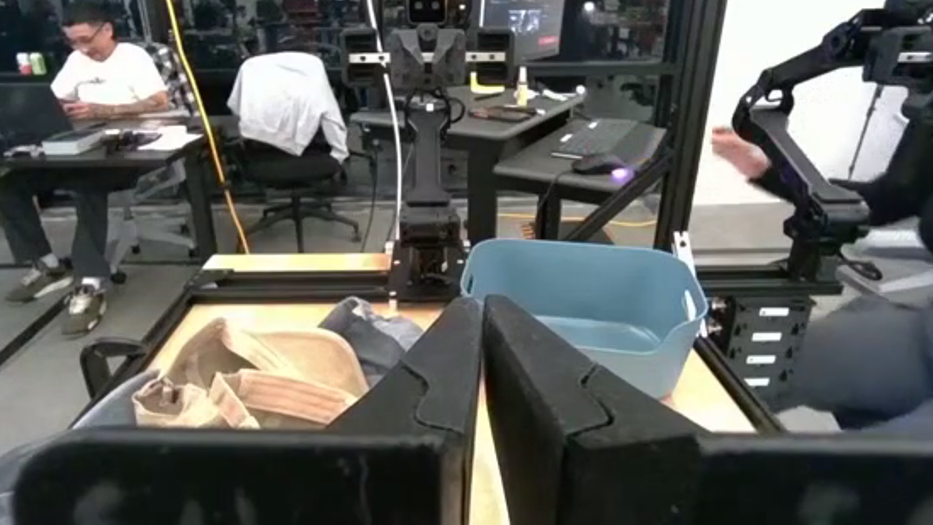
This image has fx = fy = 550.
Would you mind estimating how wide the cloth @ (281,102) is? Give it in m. 0.57 m
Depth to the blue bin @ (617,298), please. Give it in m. 0.75 m
